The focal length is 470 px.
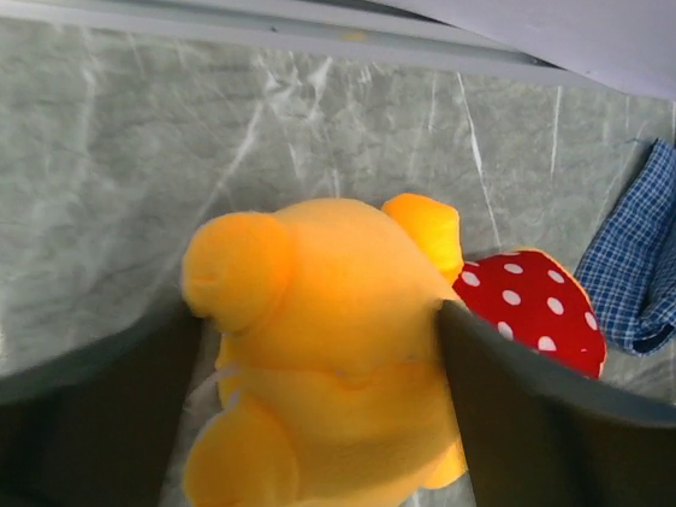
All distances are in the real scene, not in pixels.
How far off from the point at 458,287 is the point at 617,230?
19.9 cm

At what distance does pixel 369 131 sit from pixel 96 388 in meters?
0.19

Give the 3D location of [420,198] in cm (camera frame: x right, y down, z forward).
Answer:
(3.6, -2.4, 20.4)

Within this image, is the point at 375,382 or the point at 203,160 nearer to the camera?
the point at 375,382

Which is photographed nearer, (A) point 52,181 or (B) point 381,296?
(B) point 381,296

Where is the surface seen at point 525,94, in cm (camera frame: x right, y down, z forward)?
(12.0, -10.2, 29.9)

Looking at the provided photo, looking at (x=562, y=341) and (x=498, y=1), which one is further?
(x=498, y=1)

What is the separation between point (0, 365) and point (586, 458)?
0.590ft

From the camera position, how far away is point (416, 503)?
23.6cm

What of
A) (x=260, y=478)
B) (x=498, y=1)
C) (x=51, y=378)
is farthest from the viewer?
(x=498, y=1)

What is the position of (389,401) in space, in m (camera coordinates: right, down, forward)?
(0.013, 0.039, 0.123)

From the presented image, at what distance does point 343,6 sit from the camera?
24.4 centimetres

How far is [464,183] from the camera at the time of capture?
0.27 m

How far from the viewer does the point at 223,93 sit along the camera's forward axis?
0.20m

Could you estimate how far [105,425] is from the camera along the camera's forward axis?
0.266ft

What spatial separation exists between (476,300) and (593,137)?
0.719ft

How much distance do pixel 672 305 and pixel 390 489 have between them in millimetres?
220

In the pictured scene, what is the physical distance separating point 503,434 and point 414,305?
0.185 ft

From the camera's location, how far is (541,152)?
0.30 m

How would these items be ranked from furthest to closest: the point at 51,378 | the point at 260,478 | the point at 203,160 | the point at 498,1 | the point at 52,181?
the point at 498,1, the point at 203,160, the point at 52,181, the point at 260,478, the point at 51,378

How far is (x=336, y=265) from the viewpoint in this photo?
12.6 cm

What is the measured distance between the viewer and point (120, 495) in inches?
3.43

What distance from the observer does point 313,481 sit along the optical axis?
121mm
